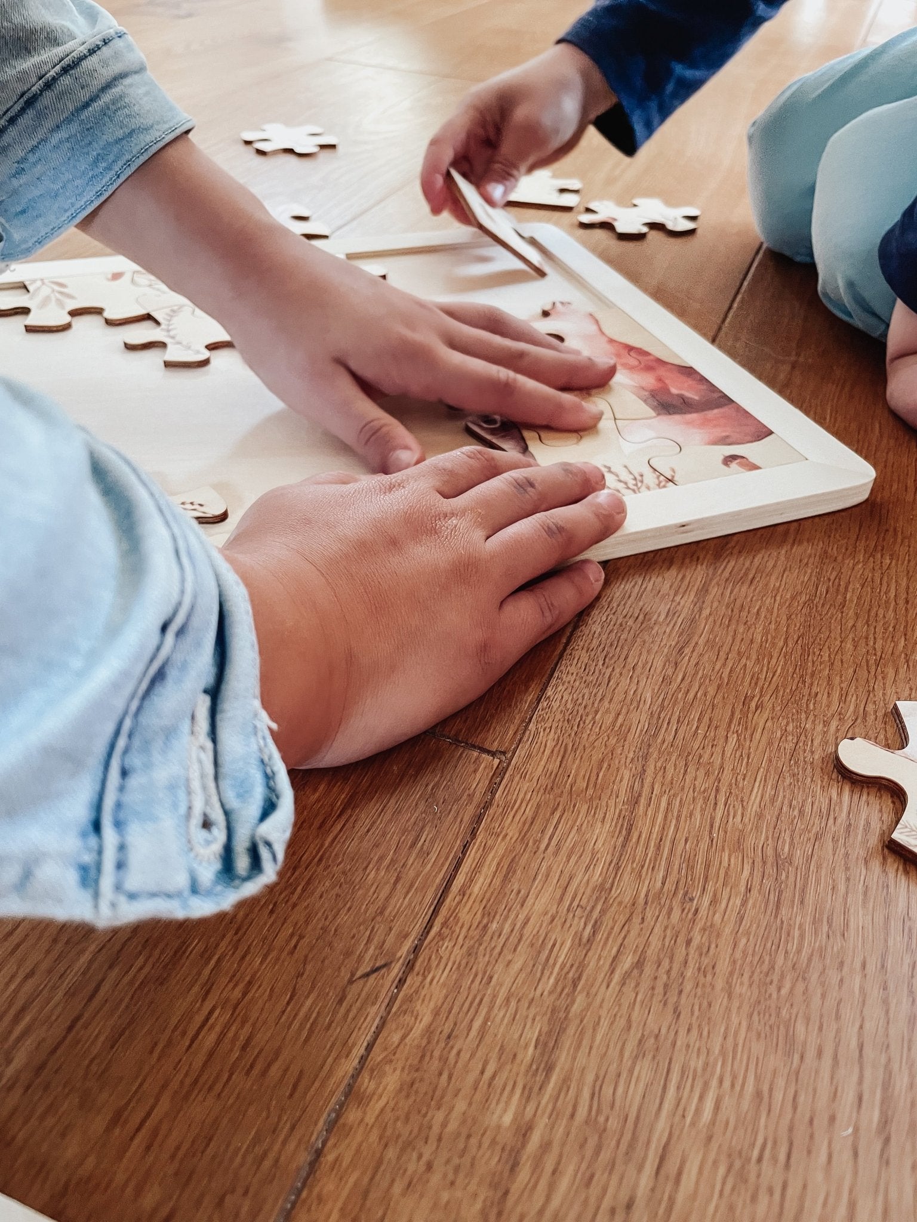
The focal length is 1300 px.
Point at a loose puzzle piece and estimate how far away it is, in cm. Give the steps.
Position in the image: (640, 216)
Opposite edges: (579, 214), (696, 219)
Span in the image = sqrt((696 - 579)^2 + (219 - 214)^2) = 117 px
Actual span: about 6.0 cm
Depth = focal length * actual span / span in the image = 1300 * 6.0 / 117 = 66.7 cm
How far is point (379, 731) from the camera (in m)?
0.378
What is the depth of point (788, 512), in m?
0.461
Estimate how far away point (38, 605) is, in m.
0.277
